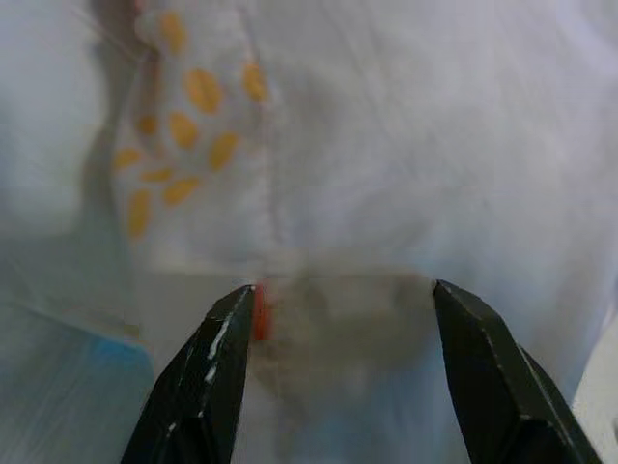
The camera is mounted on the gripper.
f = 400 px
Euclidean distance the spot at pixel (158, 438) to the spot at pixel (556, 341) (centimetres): 11.5
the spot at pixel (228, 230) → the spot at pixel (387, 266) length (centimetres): 4.8
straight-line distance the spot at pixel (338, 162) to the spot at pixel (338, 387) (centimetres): 6.6
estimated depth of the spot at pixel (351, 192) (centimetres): 11.4
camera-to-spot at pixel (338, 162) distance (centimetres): 11.4
